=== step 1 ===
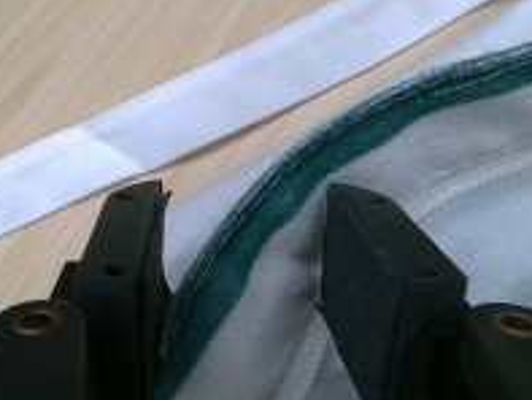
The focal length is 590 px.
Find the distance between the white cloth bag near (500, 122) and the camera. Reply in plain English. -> The depth is 3.9 inches.
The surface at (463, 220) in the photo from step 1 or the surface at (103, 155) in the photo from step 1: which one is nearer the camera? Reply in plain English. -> Looks like the surface at (463, 220) in the photo from step 1.
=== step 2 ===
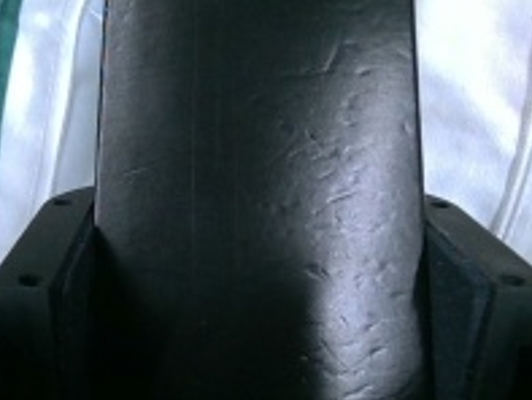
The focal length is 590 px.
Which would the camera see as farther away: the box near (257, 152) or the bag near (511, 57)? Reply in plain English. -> Farther: the bag
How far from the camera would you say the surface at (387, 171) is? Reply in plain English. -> I'd say 3.8 inches.
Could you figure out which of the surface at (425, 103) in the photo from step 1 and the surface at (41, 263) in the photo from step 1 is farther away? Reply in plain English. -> The surface at (41, 263) in the photo from step 1, I'd say.
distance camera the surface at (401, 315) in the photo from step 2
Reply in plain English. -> 3.6 inches from the camera.
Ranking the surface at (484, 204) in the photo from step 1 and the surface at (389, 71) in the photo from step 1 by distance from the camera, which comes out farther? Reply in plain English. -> The surface at (389, 71) in the photo from step 1 is further.
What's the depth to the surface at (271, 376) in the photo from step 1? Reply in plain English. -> Estimated at 3.9 inches.
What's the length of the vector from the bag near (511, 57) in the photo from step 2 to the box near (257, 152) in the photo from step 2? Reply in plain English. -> 6.6 inches or so.
